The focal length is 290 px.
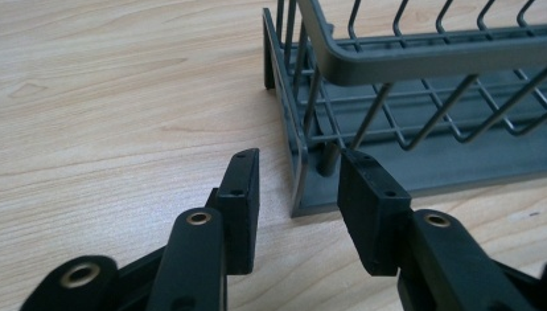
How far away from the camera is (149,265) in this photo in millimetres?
62

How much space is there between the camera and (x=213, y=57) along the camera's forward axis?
0.686ft

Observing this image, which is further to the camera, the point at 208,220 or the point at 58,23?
the point at 58,23

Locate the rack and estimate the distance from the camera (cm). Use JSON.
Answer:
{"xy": [415, 97], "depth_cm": 17.5}

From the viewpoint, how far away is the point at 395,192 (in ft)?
0.242

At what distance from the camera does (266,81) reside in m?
0.192

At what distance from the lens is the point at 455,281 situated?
0.051 m

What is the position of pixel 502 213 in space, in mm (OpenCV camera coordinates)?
(129, 33, 160)

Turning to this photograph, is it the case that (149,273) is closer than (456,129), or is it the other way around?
(149,273)

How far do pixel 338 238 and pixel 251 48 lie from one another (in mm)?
150

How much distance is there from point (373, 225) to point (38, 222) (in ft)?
0.527

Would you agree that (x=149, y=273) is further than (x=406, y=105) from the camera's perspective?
No

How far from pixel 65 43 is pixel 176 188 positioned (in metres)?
0.151

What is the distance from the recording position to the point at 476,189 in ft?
0.548

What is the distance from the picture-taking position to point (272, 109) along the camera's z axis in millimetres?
188

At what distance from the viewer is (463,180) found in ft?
0.501

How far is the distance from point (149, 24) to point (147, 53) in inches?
1.34

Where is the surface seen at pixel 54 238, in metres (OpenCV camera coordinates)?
(-0.108, 0.041, 0.140)
